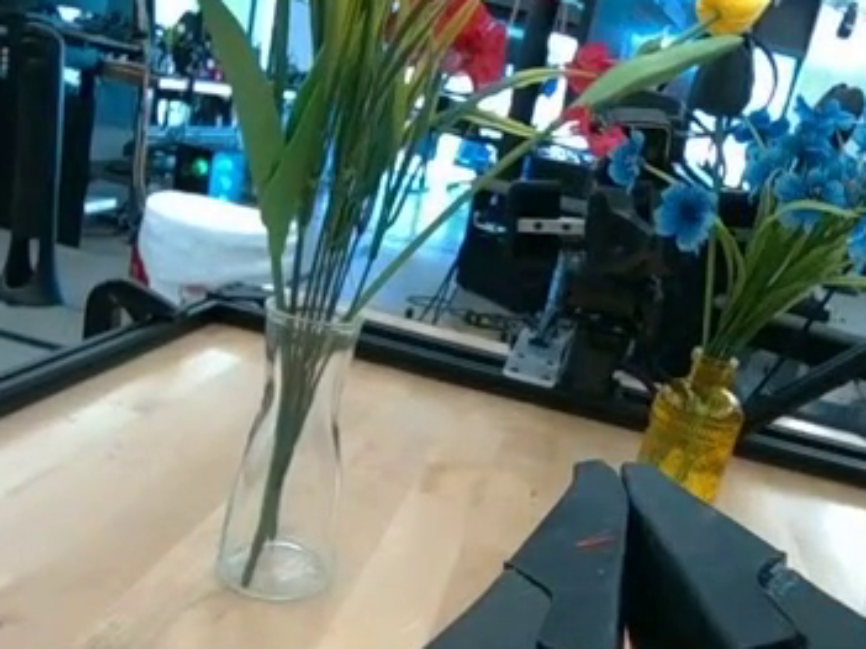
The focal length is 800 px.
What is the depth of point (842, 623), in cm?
6.4
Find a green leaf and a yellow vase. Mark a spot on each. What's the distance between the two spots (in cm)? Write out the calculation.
Green leaf: at (228, 38), depth ≈ 28.7 cm
Yellow vase: at (694, 425), depth ≈ 54.7 cm
Offset across the image ≈ 26.7 cm
Depth offset = 54.7 − 28.7 = 26.0 cm
Total distance = √(offset across the image² + depth offset²) = √(26.7² + 26.0²) = 37.3 cm
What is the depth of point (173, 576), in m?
0.389
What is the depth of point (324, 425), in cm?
38.3
